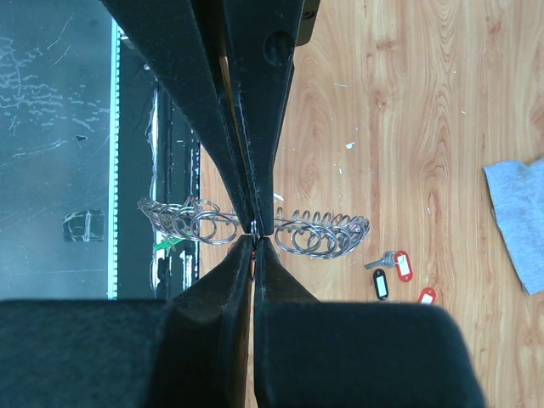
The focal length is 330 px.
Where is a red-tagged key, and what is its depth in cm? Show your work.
Location: (401, 257)
Edge pixels: (400, 250), (406, 281)
Span in the image = sqrt((406 - 400)^2 + (281 - 250)^2) = 32 px
True span: about 4.9 cm
Depth = focal length * true span / span in the image = 330 * 4.9 / 32 = 50.5 cm
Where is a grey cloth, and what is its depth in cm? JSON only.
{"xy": [516, 183], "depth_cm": 50.3}
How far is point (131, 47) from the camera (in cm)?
48.2
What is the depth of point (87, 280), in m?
0.478
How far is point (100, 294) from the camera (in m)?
0.479
